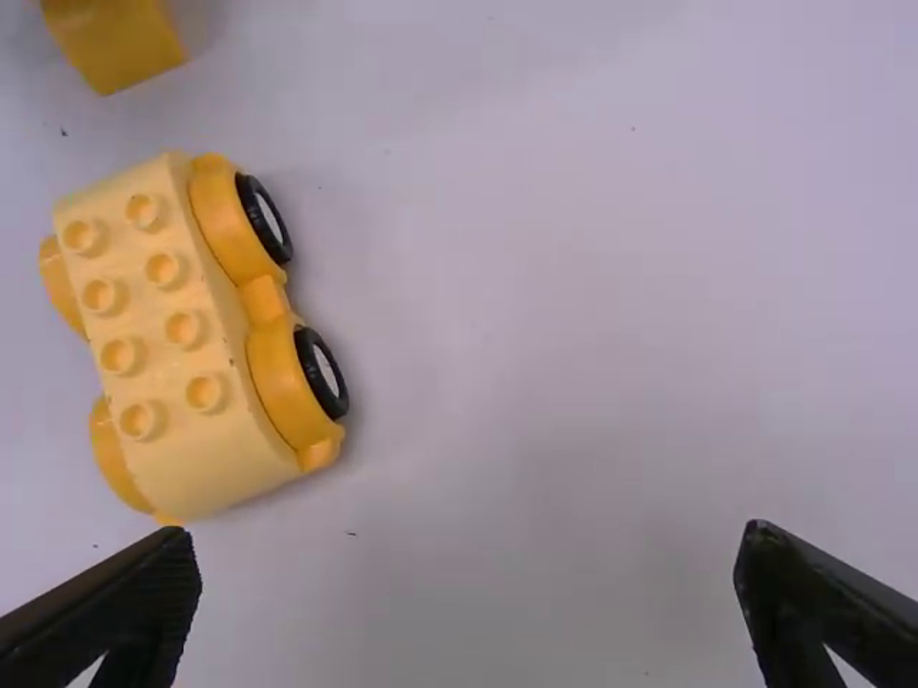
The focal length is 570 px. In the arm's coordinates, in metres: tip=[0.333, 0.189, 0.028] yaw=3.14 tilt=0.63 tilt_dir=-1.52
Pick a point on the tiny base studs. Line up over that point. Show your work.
Tiny base studs: pixel (185, 331)
Going straight down, the gripper lands at: (474, 515)
Gap right in the picture: about -0.066 m
Gap up in the picture: about 0.046 m
Picture right, in the arm's axes = (cos(yaw), sin(yaw)) = (cos(3.14), sin(3.14)) = (-1.000, 0.002)
Picture up, in the arm's axes = (-sin(yaw), cos(yaw)) = (-0.002, -1.000)
Move = gap right * picture right + gap up * picture up = -0.066 * (-1.000, 0.002) + 0.046 * (-0.002, -1.000) = (0.066, -0.046) m
New position = tip + move = (0.333, 0.189) + (0.066, -0.046) = (0.399, 0.143) m
Distance to move = sqrt(0.066^2 + (-0.046)^2) = 0.080 m
Lined up before the move (within 0.02 m)? 0.080 >= 0.02, so no
